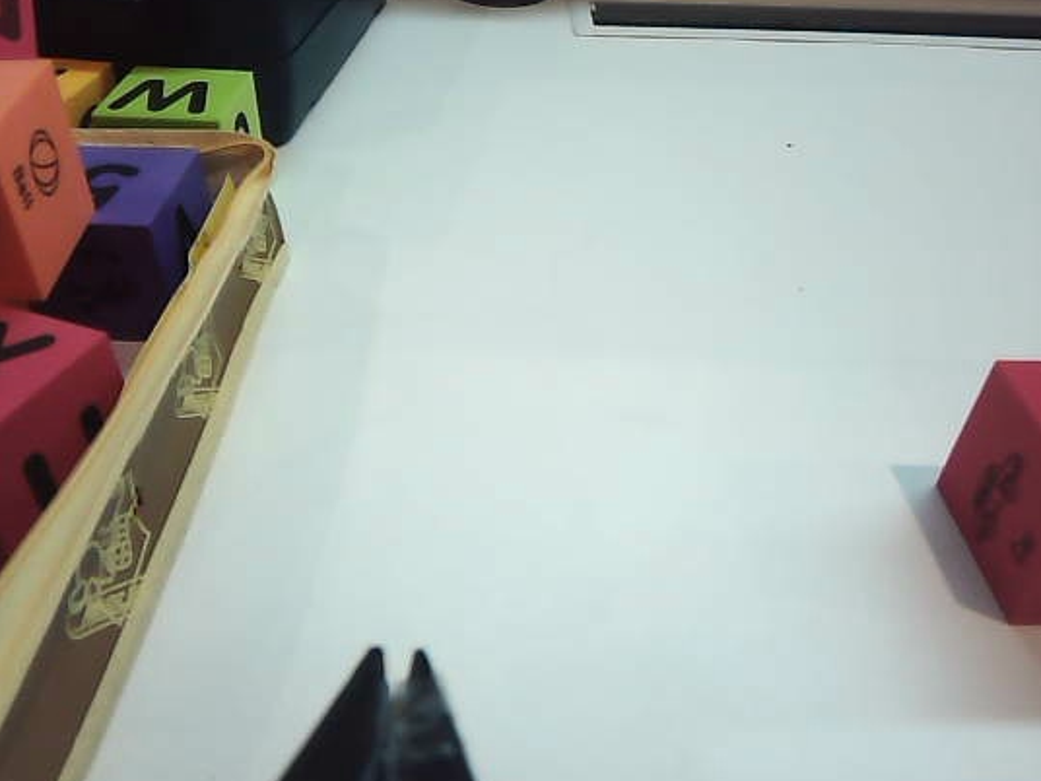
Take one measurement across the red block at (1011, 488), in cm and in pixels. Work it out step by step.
Real size ≈ 6.8 cm
Edges: (1011, 362), (1011, 620)
Apparent size = 620 − 362 = 258 px
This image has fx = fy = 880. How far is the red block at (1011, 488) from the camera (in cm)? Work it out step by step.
Distance = focal length × real size / apparent size = 880 × 6.8 / 258 = 23.2 cm
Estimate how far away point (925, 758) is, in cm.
20.7
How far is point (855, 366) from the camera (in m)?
0.318
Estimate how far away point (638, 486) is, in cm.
27.1
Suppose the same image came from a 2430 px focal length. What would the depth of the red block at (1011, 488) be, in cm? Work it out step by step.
Distance = focal length × real size / apparent size = 2430 × 6.8 / 258 = 64.0 cm
